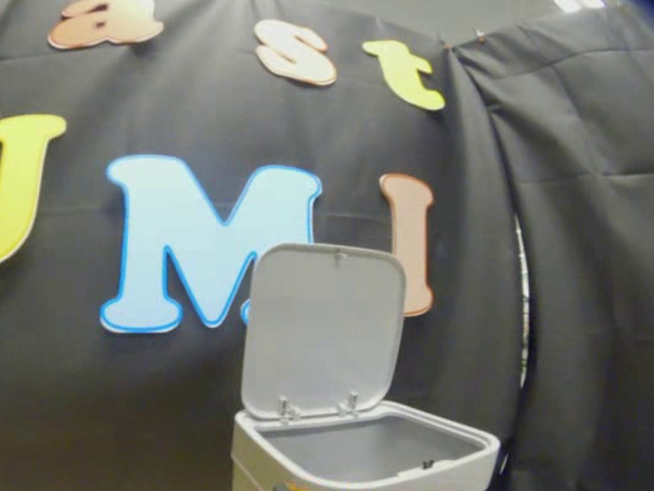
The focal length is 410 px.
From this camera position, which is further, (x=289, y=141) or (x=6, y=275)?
(x=289, y=141)

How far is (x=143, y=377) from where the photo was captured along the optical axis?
1.890ft

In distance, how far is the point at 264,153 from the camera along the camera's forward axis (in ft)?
2.60

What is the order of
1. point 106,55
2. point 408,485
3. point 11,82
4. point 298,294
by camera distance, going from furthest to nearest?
1. point 106,55
2. point 11,82
3. point 298,294
4. point 408,485

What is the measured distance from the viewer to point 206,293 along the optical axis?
0.66m

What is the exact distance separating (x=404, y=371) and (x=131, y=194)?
0.71 meters

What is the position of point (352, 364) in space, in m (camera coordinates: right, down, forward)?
(0.037, 0.163, 0.483)

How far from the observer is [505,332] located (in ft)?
3.60

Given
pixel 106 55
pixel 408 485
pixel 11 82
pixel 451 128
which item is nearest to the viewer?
pixel 408 485

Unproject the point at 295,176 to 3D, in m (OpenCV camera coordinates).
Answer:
(-0.056, -0.157, 0.803)

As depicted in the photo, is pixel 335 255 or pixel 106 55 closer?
pixel 335 255

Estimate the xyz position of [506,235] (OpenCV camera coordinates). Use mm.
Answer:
(587, -63, 1203)

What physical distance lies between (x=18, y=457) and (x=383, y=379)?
0.61 metres

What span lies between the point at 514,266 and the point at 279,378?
1006mm

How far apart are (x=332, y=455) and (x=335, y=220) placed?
536 mm

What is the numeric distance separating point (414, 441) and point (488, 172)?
3.452 feet

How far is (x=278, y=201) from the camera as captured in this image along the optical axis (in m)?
0.77

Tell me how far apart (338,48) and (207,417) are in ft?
3.49

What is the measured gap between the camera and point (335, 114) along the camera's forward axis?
92.0 cm

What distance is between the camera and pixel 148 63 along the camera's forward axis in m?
0.71

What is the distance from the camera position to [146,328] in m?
0.59

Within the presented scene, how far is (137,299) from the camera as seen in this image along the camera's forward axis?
59.2 centimetres
